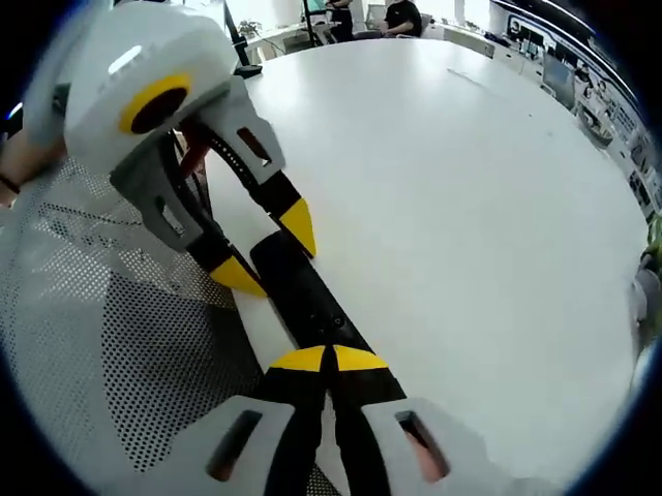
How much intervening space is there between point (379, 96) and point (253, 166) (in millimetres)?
277

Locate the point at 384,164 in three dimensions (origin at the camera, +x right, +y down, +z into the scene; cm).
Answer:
(5.4, -8.2, 20.0)

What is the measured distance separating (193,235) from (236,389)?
11.5 cm

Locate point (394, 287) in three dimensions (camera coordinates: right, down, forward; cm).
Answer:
(4.6, 2.8, 14.6)

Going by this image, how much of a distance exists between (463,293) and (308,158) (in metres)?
0.195

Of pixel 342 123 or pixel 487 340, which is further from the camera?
pixel 342 123

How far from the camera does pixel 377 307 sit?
14.2 cm

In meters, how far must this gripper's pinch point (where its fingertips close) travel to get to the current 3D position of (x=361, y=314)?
0.020

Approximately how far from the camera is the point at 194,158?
10.8 centimetres

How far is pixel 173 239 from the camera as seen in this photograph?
0.344 feet

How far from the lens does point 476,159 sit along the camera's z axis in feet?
0.625

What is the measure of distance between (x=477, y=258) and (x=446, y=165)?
0.342 feet

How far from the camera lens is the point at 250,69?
0.426 m

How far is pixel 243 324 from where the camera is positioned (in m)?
0.149

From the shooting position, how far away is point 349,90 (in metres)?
0.293

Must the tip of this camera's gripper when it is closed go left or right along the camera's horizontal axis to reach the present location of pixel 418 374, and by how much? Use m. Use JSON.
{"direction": "right", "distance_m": 0.047}

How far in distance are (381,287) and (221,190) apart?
0.193 meters

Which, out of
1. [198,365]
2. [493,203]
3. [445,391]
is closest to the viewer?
[445,391]

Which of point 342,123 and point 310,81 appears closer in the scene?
point 342,123

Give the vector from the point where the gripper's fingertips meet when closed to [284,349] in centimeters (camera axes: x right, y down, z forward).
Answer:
(-4.1, 1.4, 0.7)

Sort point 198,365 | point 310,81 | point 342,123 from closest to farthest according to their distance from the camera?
point 198,365
point 342,123
point 310,81

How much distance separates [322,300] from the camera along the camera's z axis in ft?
0.460

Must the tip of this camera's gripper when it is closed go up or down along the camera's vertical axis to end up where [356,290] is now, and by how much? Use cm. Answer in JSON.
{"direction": "up", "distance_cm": 2.5}

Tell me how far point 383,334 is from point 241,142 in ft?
0.471

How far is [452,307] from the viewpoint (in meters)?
0.132

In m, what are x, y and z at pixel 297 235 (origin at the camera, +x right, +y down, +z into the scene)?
(-0.021, -0.009, 0.144)

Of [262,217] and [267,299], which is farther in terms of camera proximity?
[262,217]
